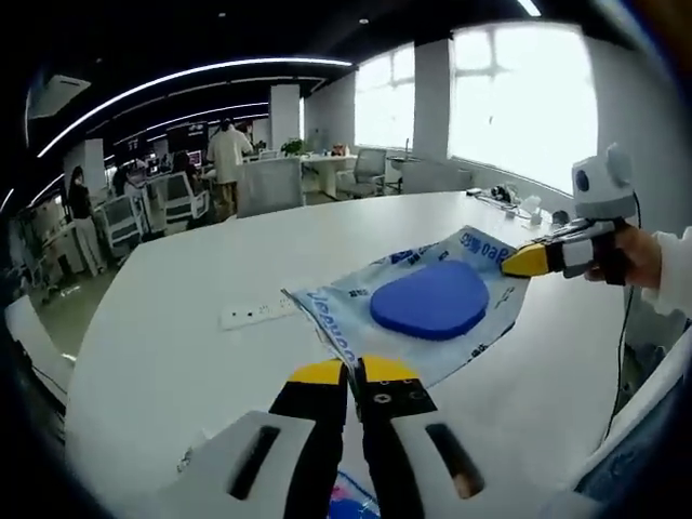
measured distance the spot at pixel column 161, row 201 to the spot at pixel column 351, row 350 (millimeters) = 2901
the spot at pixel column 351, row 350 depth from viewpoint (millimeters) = 117
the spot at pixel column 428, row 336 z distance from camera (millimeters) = 132
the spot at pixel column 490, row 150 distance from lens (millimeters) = 1926
